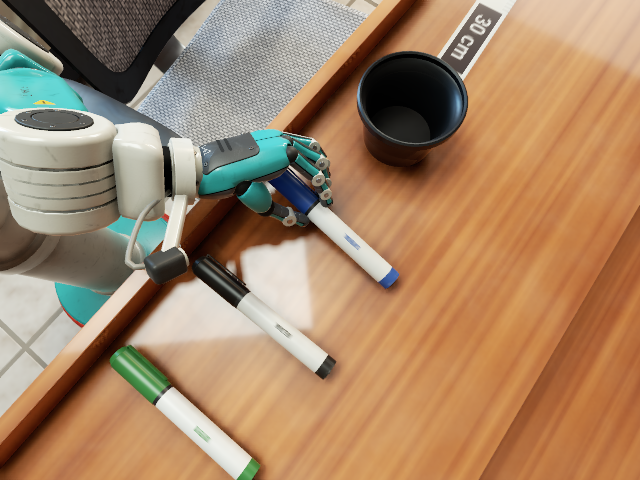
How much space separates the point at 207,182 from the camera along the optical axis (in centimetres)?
23.6

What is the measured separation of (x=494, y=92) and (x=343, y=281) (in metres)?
0.234

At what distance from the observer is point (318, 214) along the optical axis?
0.947 feet

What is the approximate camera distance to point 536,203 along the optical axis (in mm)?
322

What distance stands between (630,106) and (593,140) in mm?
55

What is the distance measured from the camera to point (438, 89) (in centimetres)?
30.8

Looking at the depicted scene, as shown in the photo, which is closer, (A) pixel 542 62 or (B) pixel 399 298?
(B) pixel 399 298

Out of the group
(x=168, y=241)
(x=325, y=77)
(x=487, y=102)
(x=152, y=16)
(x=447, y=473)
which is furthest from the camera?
(x=152, y=16)

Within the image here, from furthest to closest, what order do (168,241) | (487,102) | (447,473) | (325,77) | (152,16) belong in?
(152,16) → (487,102) → (325,77) → (447,473) → (168,241)

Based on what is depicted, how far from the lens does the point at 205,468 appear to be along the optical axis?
26.9 centimetres

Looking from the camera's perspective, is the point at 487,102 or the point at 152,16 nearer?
the point at 487,102

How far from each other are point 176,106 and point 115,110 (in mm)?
278

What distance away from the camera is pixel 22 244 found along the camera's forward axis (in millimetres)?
594

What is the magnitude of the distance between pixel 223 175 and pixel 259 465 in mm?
204

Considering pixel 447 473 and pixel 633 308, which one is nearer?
pixel 447 473

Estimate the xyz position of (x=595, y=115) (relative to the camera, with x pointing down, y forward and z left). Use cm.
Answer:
(-11.7, 34.4, -25.9)

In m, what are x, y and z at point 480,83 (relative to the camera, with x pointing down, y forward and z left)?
(-0.151, 0.353, -0.155)

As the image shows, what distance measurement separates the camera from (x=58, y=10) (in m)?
0.507

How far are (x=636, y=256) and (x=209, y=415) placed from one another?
442 mm

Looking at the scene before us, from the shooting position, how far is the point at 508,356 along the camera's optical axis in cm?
28.9

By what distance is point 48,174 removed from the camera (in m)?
0.189

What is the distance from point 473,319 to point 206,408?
221mm

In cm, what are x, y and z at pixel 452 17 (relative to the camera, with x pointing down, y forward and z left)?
(-22.7, 37.3, -13.5)
